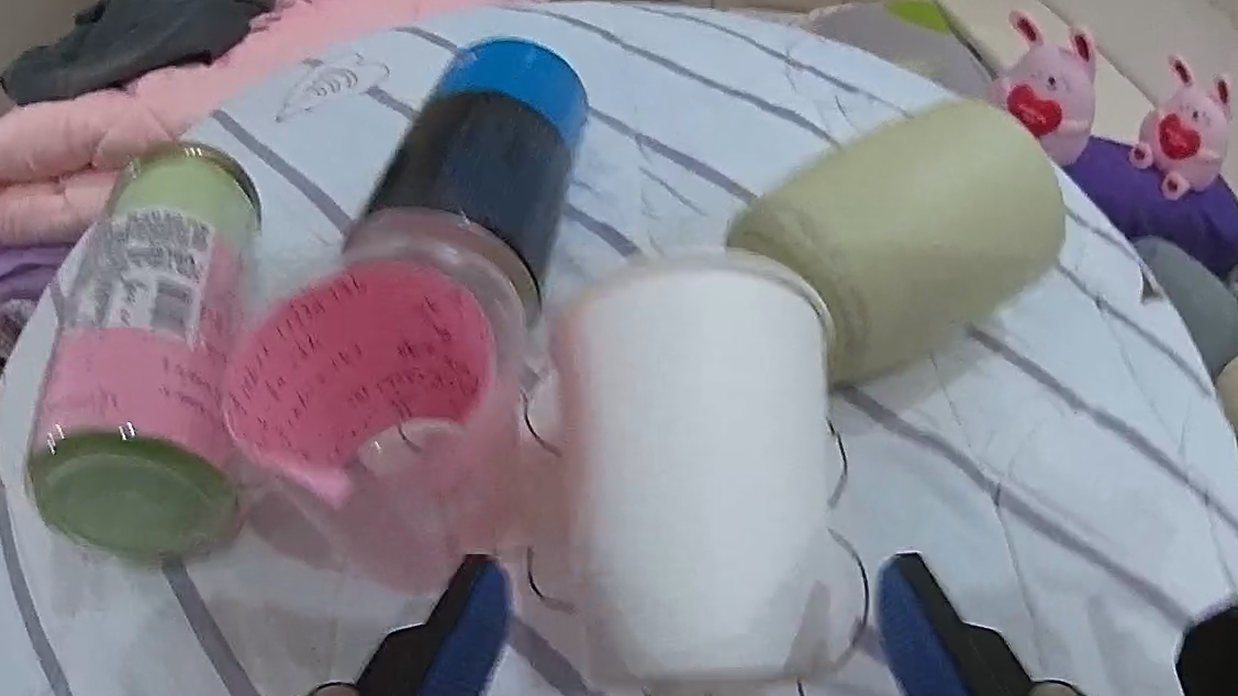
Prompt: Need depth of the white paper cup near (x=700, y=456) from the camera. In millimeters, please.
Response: 127

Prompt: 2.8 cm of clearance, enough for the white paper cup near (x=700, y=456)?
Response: no

